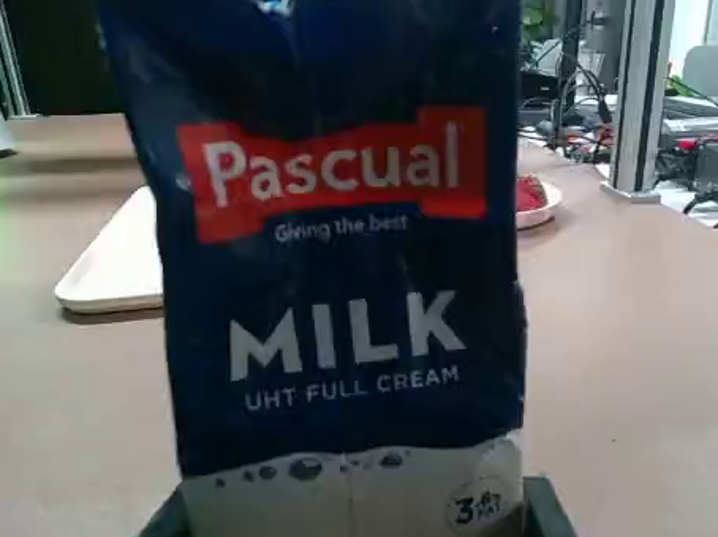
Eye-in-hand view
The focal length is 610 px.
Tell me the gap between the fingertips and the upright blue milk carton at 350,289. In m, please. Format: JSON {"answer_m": 0.071}
